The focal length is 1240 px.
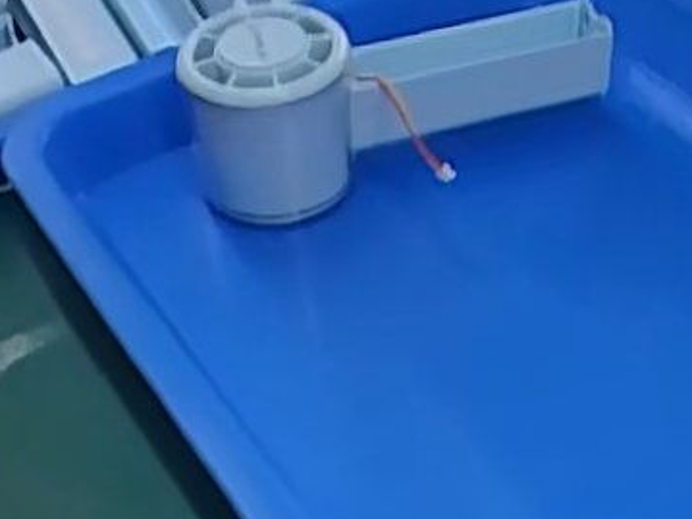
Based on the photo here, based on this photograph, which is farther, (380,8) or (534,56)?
(380,8)

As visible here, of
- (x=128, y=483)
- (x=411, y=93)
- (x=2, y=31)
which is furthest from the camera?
(x=2, y=31)

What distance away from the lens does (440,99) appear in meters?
0.442

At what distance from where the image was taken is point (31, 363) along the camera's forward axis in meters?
0.412

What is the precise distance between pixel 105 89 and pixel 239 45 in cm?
6.9

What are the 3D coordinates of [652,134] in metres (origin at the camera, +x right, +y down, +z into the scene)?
(0.113, -0.046, 0.460)

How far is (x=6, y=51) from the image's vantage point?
0.481 meters

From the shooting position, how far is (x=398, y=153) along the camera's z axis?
1.470 ft

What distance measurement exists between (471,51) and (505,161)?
1.74 inches

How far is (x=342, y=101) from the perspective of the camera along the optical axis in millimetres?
421

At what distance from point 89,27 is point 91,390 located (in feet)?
0.560

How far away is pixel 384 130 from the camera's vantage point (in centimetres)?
44.2

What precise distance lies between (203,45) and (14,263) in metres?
0.102

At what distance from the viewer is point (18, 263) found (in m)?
0.435

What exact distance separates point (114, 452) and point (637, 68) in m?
0.231

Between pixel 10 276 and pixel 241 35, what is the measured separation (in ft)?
0.383

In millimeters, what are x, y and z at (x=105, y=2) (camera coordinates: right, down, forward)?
(-96, -102, 494)

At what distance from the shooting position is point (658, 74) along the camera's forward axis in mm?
456

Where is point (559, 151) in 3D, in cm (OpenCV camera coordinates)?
(7.9, -4.0, 46.3)

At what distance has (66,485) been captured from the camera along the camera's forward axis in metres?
0.375

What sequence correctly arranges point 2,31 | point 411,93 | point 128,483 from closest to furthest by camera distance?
point 128,483 < point 411,93 < point 2,31

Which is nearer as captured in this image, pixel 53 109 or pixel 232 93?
pixel 232 93

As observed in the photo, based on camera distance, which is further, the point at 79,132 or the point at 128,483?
the point at 79,132
